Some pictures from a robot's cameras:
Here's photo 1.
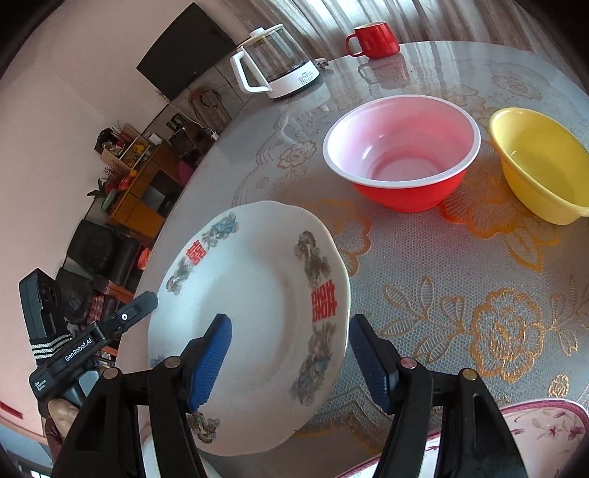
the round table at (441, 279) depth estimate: 119 mm
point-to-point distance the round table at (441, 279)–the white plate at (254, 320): 139 mm
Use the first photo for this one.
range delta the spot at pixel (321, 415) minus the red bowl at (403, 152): -52 mm
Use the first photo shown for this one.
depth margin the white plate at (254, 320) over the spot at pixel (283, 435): 84 mm
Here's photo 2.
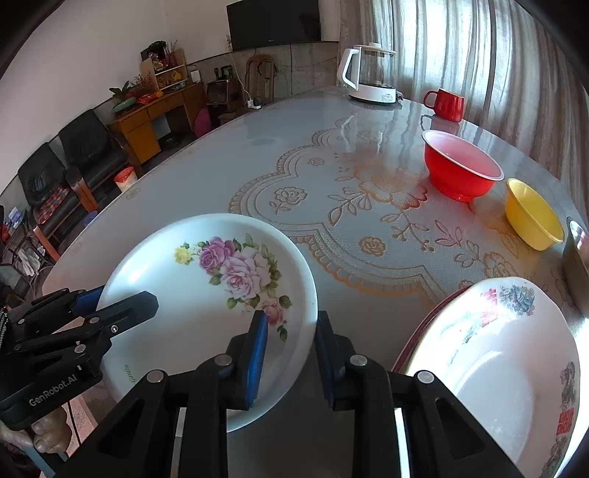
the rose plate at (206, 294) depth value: 151 mm
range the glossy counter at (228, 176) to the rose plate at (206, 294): 163 mm
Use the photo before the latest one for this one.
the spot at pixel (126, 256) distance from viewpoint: 1931 mm
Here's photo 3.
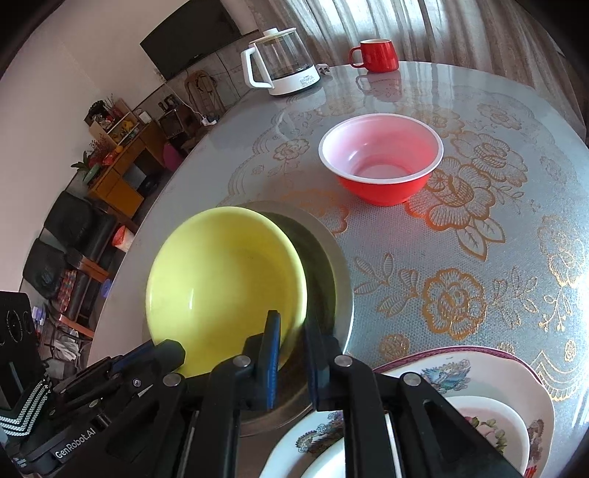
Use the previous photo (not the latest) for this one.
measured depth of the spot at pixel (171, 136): 2390 mm
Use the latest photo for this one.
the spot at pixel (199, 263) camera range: 162 mm
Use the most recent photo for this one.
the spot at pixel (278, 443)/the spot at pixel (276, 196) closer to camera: The spot at pixel (278, 443)
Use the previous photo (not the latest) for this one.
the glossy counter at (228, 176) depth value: 255 mm
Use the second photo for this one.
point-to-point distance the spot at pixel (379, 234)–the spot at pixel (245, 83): 2426 mm
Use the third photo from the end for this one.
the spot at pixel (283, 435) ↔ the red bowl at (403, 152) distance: 226 mm
